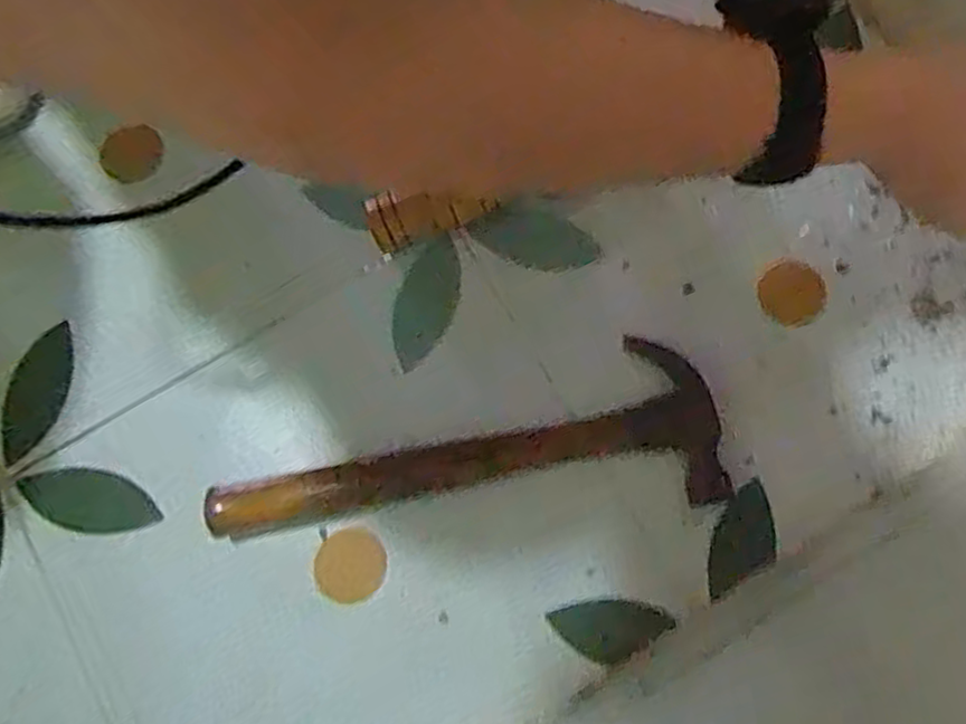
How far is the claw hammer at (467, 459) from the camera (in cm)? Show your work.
Edge pixels: (206, 493), (719, 459)
Real size parallel to the image plane ≈ 28.7 cm
Apparent size = sqrt((719 - 206)^2 + (493 - 459)^2) = 514 px
Focal length ≈ 780 px
Depth = focal length * real size / apparent size = 780 * 28.7 / 514 = 43.6 cm
